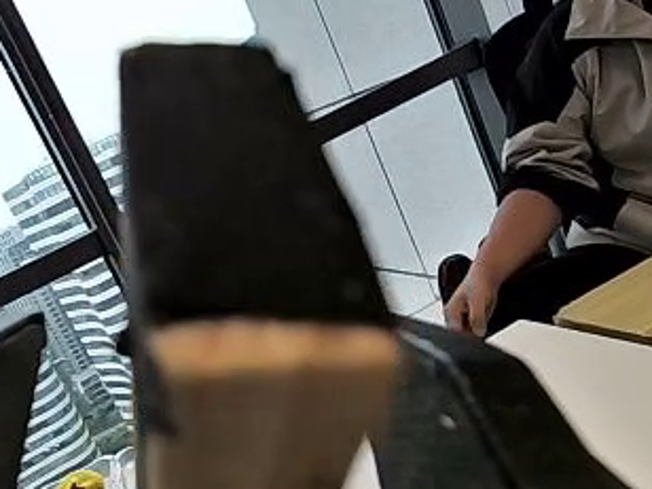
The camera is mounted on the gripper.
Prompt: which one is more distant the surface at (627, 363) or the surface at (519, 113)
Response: the surface at (519, 113)

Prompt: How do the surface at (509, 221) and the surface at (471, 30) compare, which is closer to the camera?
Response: the surface at (509, 221)

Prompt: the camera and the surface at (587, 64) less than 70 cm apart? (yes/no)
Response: no

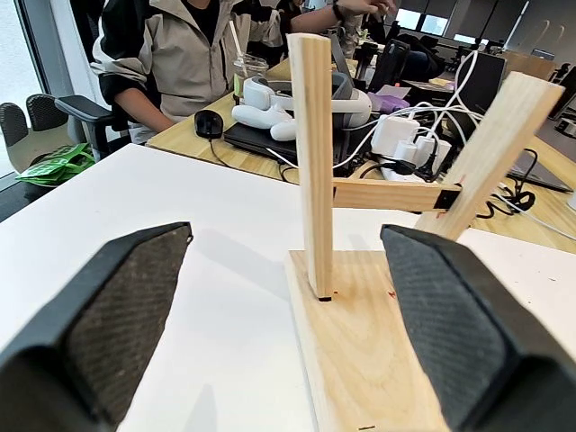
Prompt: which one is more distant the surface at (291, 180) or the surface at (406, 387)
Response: the surface at (291, 180)

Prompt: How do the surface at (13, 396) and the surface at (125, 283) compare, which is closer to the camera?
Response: the surface at (13, 396)

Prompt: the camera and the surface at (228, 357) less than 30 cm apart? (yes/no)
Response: yes

